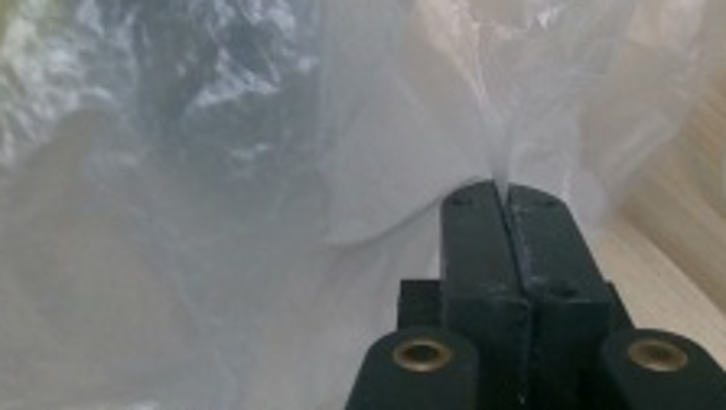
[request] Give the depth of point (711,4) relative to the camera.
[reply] Looks like 6.5 inches.
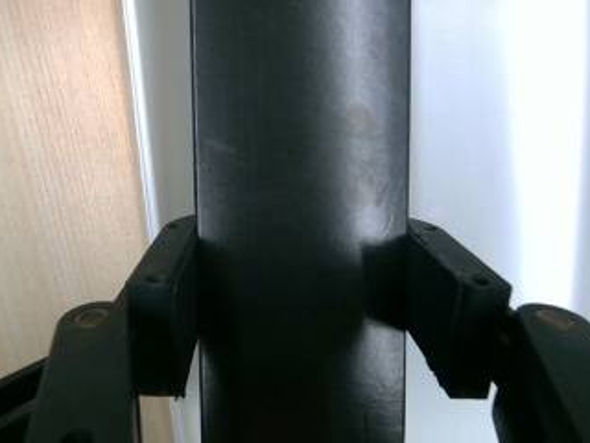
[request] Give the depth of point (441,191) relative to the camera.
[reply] Looks like 6.9 inches.
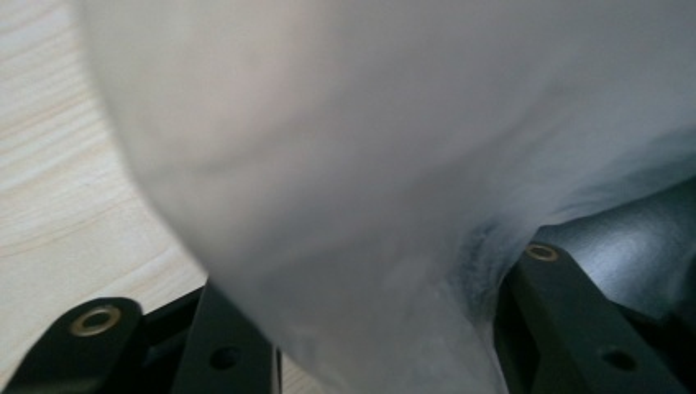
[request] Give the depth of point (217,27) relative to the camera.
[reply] Looks like 6.9 inches.
